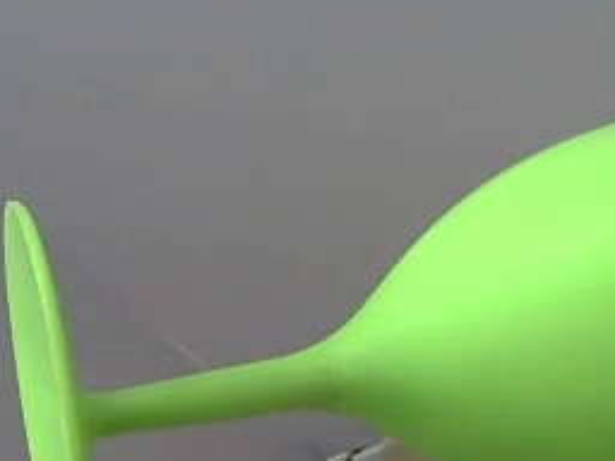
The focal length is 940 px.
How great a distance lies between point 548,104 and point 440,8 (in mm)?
91

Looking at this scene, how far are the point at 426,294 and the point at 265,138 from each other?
0.430 m

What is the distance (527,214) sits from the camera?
172 millimetres

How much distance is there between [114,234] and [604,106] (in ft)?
1.026

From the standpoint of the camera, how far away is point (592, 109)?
1.899ft

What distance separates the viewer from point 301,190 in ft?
2.036

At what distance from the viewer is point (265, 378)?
16.3cm

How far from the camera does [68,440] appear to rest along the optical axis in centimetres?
13.9

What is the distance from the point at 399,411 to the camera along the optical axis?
16.5 centimetres

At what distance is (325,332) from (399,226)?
0.385ft

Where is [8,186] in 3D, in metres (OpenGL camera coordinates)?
(-0.199, 0.031, -0.611)

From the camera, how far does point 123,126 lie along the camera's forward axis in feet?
1.910

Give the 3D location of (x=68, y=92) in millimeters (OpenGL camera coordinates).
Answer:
(-144, 83, -564)

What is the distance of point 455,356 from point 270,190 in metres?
0.463

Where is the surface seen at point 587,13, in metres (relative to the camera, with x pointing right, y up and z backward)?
(0.142, 0.110, -0.537)

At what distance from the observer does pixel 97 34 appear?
53.8 centimetres

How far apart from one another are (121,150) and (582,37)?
0.884 feet

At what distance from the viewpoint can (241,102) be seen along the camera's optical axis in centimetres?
57.2
